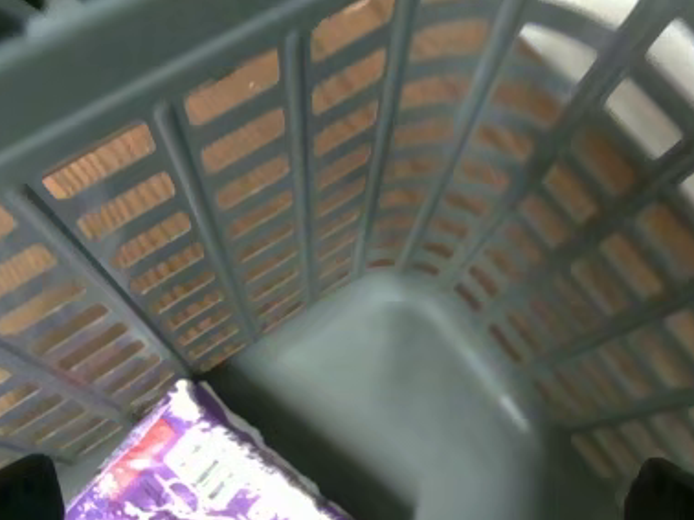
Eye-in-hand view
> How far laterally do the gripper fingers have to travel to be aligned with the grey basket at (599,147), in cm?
right: 8.6 cm
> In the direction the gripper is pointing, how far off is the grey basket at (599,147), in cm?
12.4 cm
